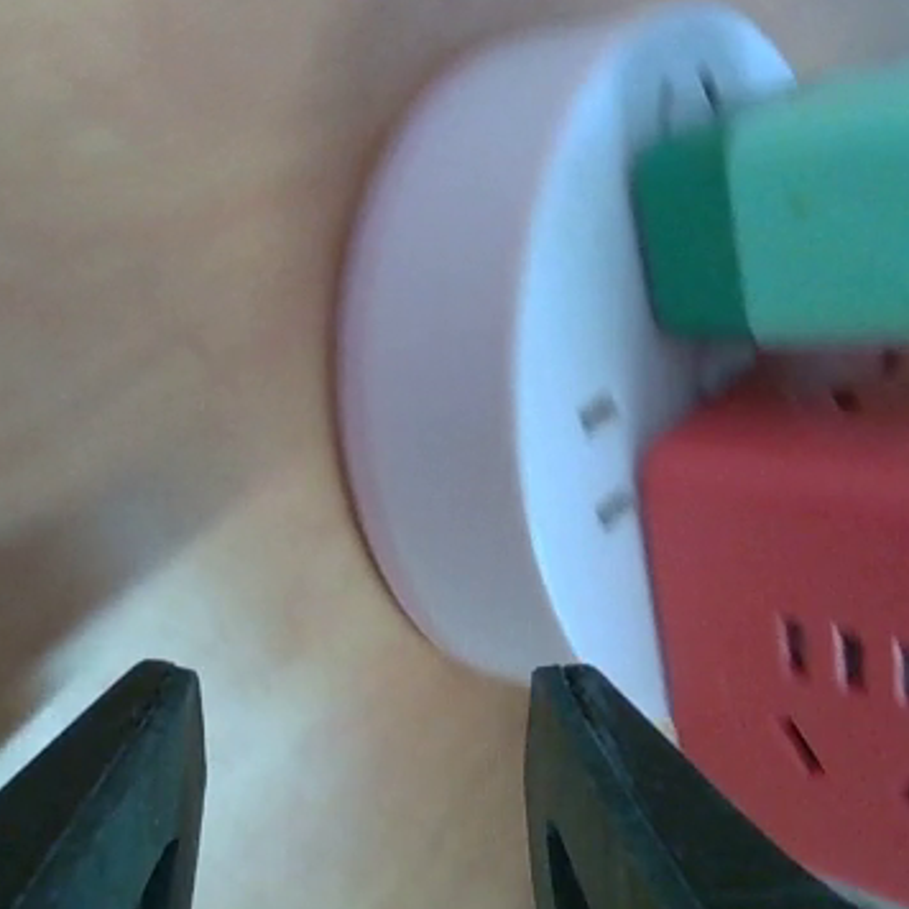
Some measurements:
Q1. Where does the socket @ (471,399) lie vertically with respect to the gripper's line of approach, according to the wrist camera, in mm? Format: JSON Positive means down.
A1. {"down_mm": -19}

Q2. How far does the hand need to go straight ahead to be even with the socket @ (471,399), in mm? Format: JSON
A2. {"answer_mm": 29}

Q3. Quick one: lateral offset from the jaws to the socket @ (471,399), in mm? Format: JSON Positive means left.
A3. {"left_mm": -11}

